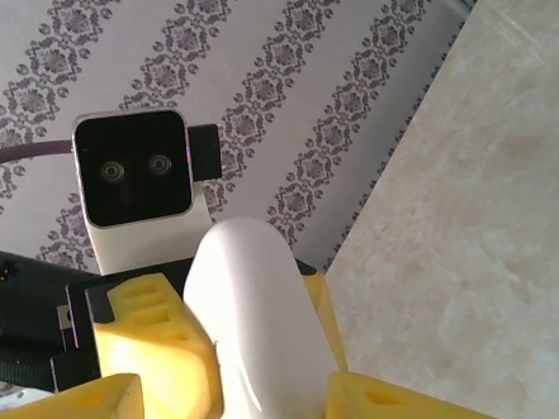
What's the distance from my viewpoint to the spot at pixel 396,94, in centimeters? 83
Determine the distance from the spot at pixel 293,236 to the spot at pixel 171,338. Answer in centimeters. 68
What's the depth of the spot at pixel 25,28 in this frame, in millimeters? 613
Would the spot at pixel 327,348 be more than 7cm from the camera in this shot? Yes
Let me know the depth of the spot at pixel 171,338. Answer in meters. 0.12
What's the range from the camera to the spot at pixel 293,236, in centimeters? 80
